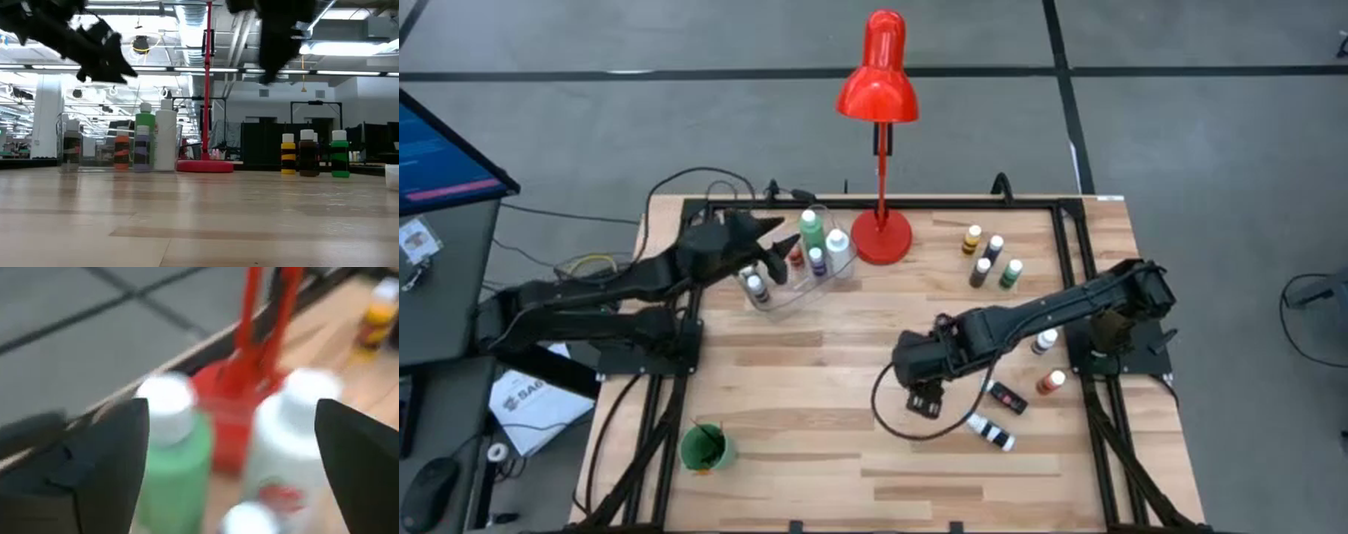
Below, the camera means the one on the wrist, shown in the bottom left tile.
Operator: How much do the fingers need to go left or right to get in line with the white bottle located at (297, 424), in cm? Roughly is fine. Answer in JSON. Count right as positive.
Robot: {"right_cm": 4}
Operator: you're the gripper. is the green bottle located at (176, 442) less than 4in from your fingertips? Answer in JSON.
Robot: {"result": true}
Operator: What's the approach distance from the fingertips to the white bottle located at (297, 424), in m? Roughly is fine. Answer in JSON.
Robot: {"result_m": 0.07}
